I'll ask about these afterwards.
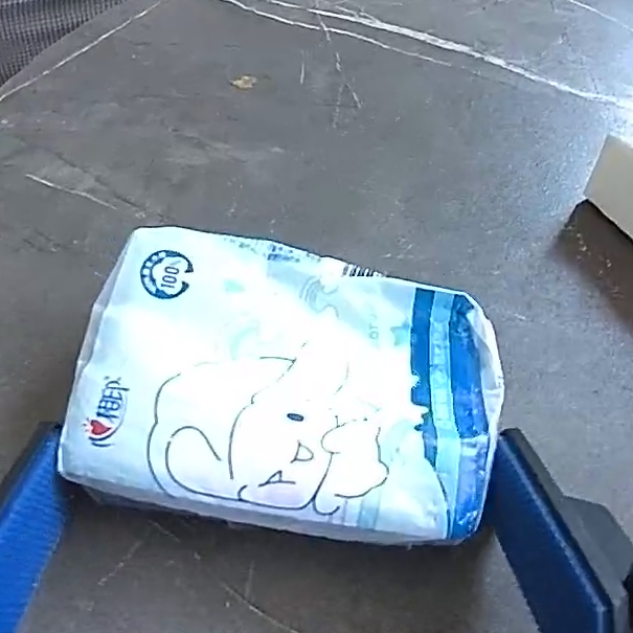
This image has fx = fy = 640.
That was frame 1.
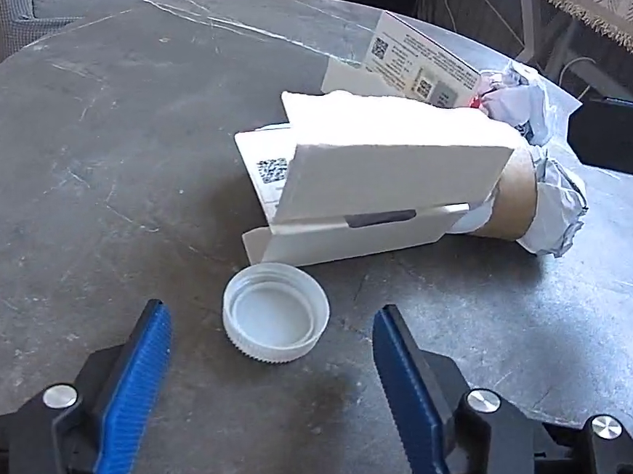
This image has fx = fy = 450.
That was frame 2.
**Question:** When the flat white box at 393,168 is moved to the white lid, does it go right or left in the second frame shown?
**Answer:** left

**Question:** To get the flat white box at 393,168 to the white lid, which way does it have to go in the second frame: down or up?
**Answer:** down

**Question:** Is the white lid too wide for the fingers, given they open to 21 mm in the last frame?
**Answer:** yes

